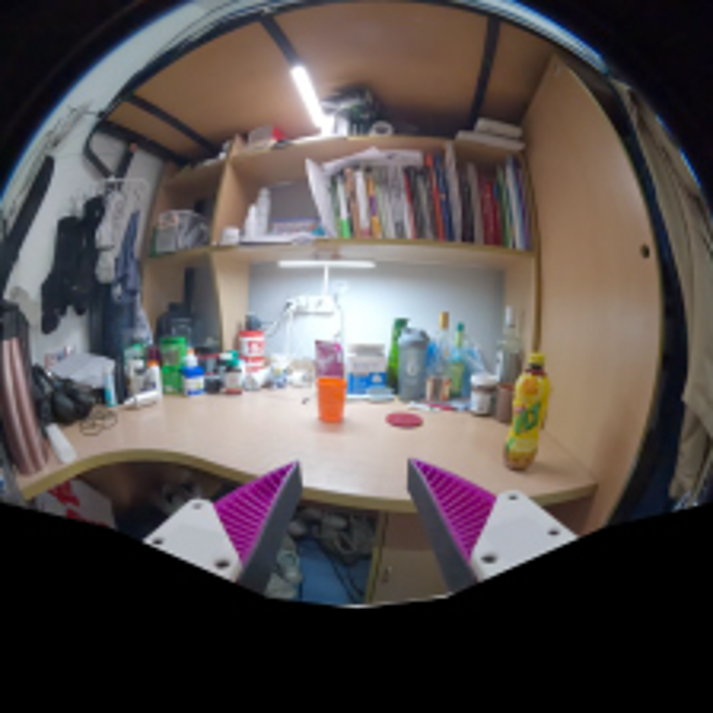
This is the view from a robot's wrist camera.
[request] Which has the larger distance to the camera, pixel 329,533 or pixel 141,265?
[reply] Pixel 329,533 is further away.
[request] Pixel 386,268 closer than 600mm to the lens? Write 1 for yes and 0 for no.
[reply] 0
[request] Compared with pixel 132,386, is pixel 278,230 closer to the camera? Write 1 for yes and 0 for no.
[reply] 0
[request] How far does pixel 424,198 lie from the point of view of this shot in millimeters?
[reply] The camera is 697mm from pixel 424,198.
